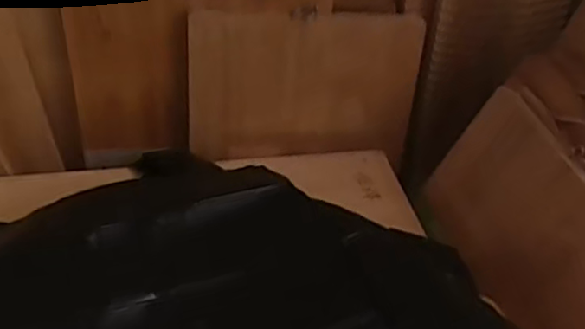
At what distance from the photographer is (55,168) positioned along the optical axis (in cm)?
75.4

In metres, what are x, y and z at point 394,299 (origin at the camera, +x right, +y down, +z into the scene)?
(0.076, 0.101, 0.493)

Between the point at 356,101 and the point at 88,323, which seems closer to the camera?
the point at 88,323

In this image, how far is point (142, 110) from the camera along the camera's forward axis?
0.726 m

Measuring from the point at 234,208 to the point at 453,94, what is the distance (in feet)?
1.209

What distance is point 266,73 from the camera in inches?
27.14

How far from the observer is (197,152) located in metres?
0.725

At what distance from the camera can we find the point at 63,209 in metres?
0.551

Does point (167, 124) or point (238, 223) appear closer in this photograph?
point (238, 223)

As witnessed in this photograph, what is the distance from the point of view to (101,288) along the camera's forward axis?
0.498 metres

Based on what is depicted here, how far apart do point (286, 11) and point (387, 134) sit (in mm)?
184

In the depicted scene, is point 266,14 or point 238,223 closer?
point 238,223

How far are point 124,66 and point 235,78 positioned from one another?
0.120m

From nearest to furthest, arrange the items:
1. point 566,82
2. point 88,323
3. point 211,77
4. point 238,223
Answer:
point 88,323, point 238,223, point 566,82, point 211,77

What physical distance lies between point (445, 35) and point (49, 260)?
0.483 meters

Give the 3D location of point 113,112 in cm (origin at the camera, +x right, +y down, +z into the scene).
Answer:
(-19.6, -5.7, 72.3)

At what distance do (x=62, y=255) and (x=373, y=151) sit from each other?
0.359 m

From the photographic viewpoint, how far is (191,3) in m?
0.664

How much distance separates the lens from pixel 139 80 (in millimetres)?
705

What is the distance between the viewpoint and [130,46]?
68.5 cm

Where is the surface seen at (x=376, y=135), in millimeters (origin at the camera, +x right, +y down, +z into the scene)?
(95, -33, 744)

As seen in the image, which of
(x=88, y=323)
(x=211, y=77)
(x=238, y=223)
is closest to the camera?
(x=88, y=323)

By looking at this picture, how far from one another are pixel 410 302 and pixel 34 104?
0.466 m
